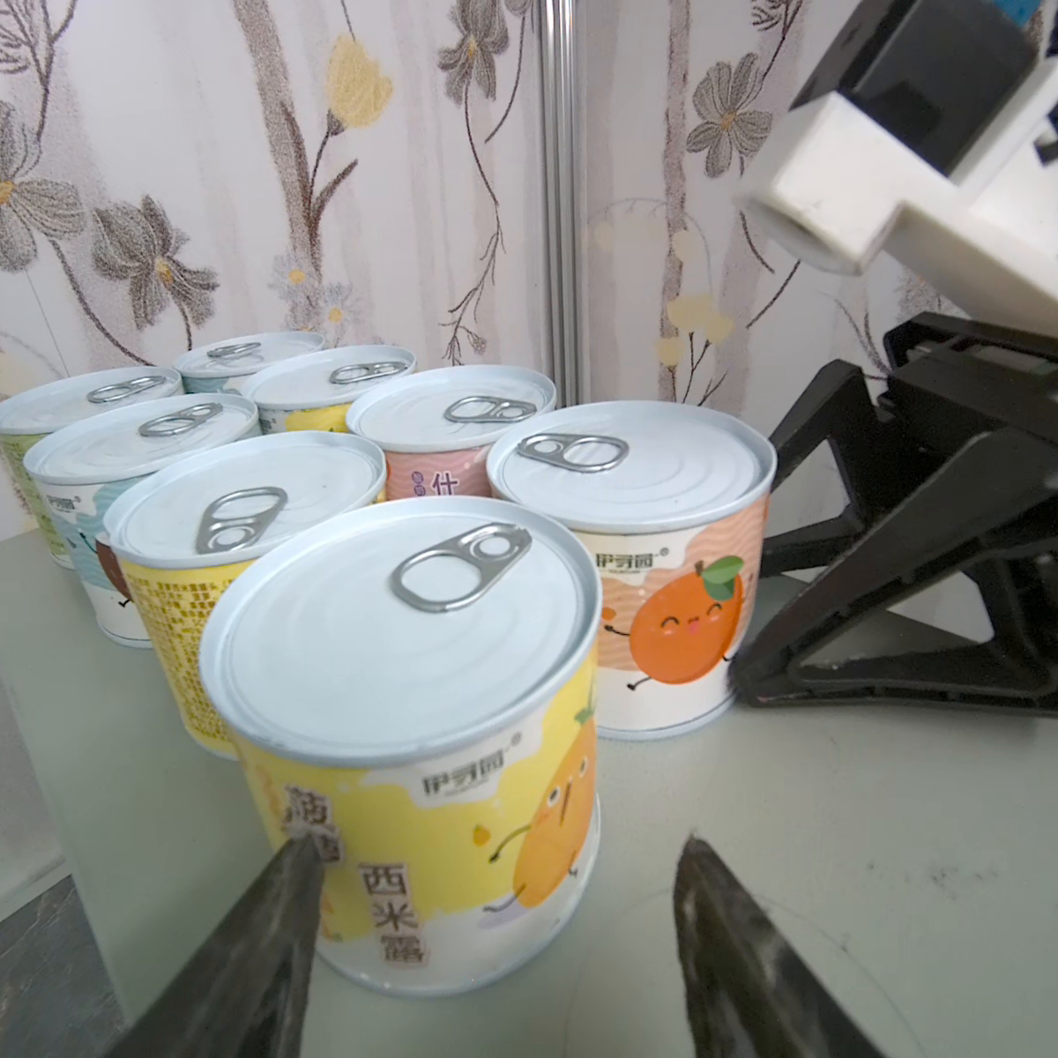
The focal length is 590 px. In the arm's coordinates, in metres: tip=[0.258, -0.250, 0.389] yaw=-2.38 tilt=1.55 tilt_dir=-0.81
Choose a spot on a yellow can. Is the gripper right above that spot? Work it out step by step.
Yellow can: at (399, 659)
Spot straight below the gripper: (487, 863)
Gap right in the picture ≈ -0.014 m
Gap up in the picture ≈ 0.020 m
Picture right, in the arm's axes = (cos(yaw), sin(yaw)) = (cos(-2.38), sin(-2.38)) = (-0.724, -0.690)
Picture up, in the arm's axes = (-sin(yaw), cos(yaw)) = (0.690, -0.724)
Move = gap right · picture right + gap up · picture up = -0.014 · (-0.724, -0.690) + 0.020 · (0.690, -0.724) = (0.024, -0.005) m
Goal = tip + move = (0.258, -0.250) + (0.024, -0.005) = (0.282, -0.255) m
Length of the move = √(0.024² + (-0.005)²) = 0.025 m
Lined up (within 0.02 m)? 0.025 ≥ 0.02, so no
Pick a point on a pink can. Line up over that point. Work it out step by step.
Pink can: at (435, 416)
Spot straight below the gripper: (487, 863)
Gap right in the picture ≈ -0.016 m
Gap up in the picture ≈ 0.137 m
Picture right, in the arm's axes = (cos(yaw), sin(yaw)) = (cos(-2.38), sin(-2.38)) = (-0.724, -0.690)
Picture up, in the arm's axes = (-sin(yaw), cos(yaw)) = (0.690, -0.724)
Move = gap right · picture right + gap up · picture up = -0.016 · (-0.724, -0.690) + 0.137 · (0.690, -0.724) = (0.106, -0.088) m
Goal = tip + move = (0.258, -0.250) + (0.106, -0.088) = (0.364, -0.338) m
Length of the move = √(0.106² + (-0.088)²) = 0.138 m
Lined up already (within 0.02 m)? 0.138 ≥ 0.02, so no
